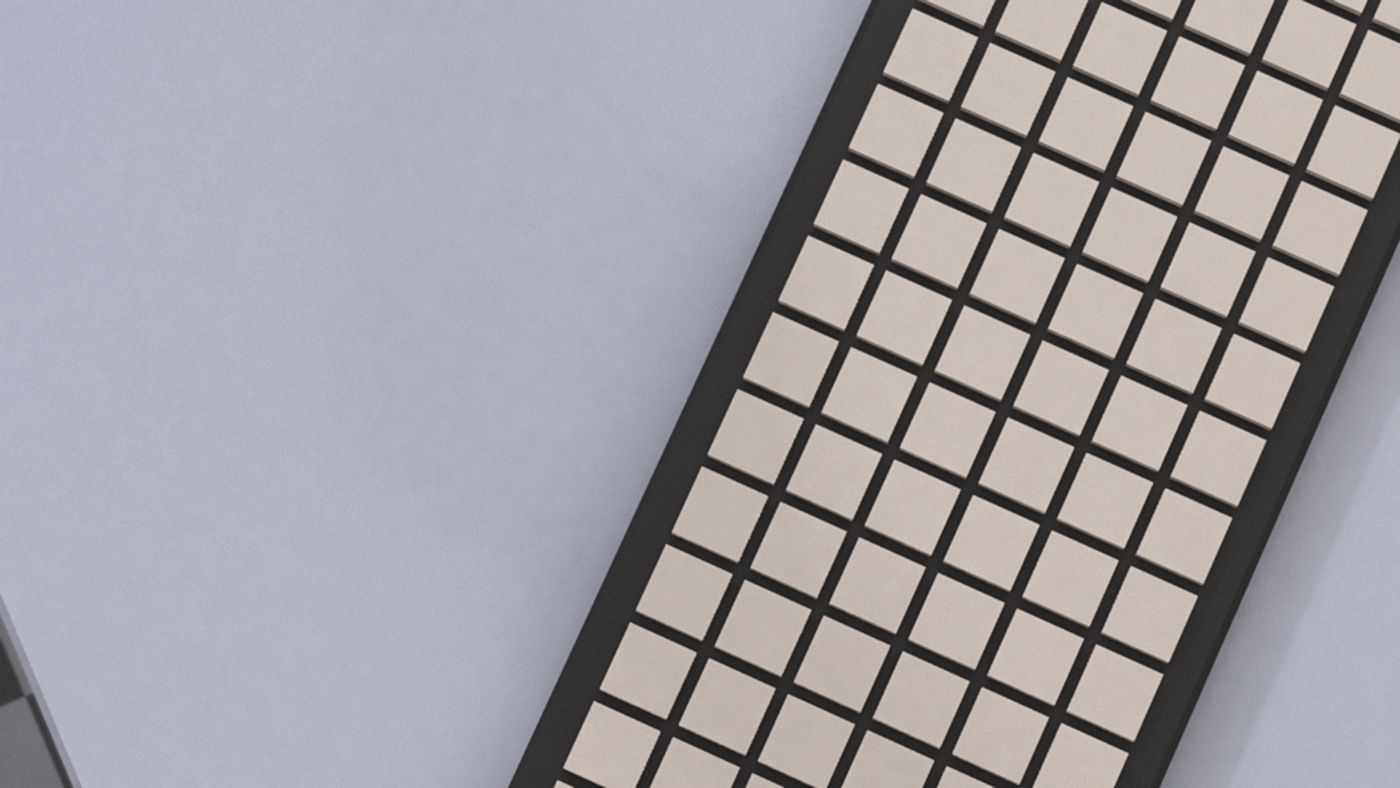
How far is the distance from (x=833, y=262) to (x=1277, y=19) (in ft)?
0.377

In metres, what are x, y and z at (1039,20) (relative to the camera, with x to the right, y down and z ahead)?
(0.076, -0.084, 1.035)

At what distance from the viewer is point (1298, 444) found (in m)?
1.023

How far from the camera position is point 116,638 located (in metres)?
1.028

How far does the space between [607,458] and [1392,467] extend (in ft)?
0.578

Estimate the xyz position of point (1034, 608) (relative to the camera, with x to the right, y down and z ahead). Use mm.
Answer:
(74, 47, 1017)

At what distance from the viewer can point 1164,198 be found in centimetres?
103.0

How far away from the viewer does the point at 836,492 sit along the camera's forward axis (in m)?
1.018

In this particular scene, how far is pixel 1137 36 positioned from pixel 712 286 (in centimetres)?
11.1

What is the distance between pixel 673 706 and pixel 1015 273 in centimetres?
12.2

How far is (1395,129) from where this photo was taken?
40.73 inches

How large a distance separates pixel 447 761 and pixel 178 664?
0.064 m

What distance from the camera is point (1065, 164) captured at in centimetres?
103.3

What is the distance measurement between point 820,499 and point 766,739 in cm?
5.4

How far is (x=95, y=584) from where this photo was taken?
1.030m

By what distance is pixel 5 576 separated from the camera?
1.030 m

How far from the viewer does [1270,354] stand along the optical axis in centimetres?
102.3

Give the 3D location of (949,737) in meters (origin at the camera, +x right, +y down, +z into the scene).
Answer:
(0.055, 0.075, 1.012)
